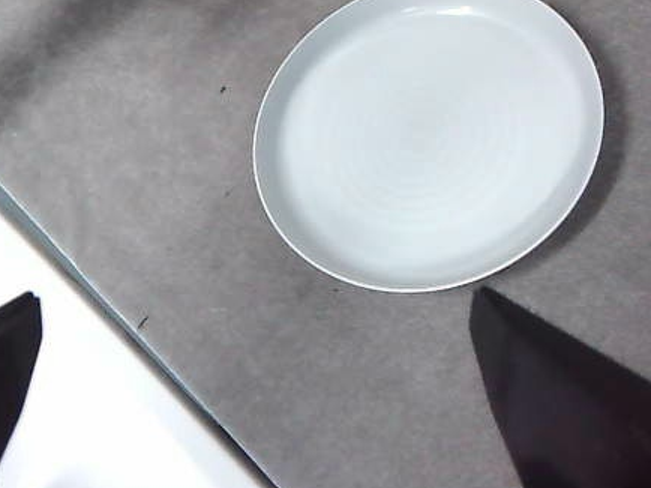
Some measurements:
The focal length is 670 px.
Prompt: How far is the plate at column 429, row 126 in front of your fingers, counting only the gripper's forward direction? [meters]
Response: Counting only the direction the gripper points, the plate at column 429, row 126 is ahead of the jaw tips by 0.246 m.

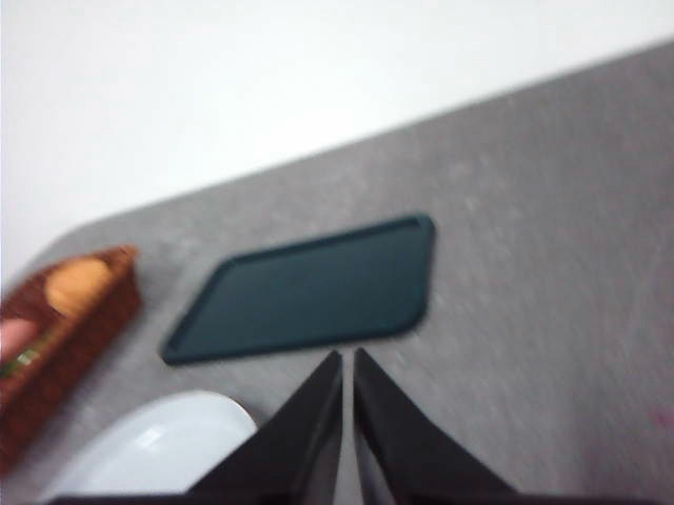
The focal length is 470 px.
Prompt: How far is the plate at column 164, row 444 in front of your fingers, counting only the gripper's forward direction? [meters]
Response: Counting only the direction the gripper points, the plate at column 164, row 444 is ahead of the jaw tips by 0.179 m.

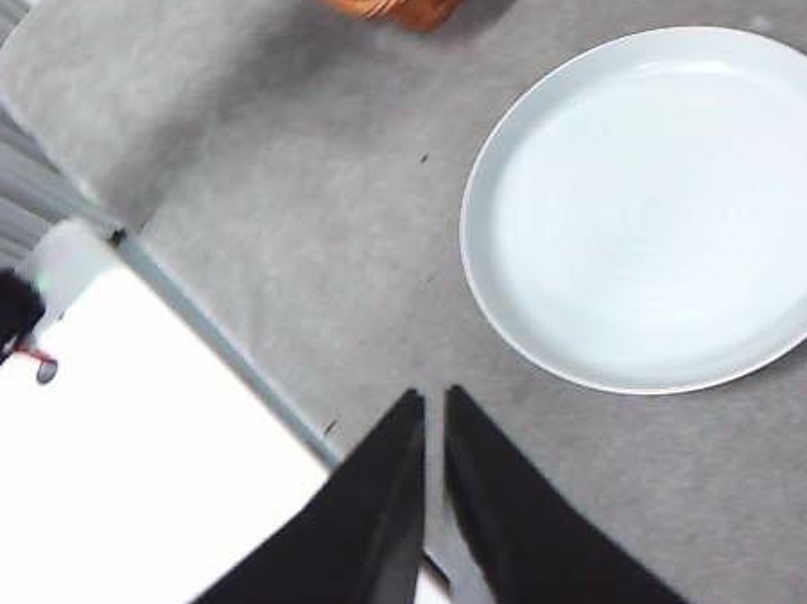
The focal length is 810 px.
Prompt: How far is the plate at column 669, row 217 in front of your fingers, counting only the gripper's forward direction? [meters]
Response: Counting only the direction the gripper points, the plate at column 669, row 217 is ahead of the jaw tips by 0.244 m.

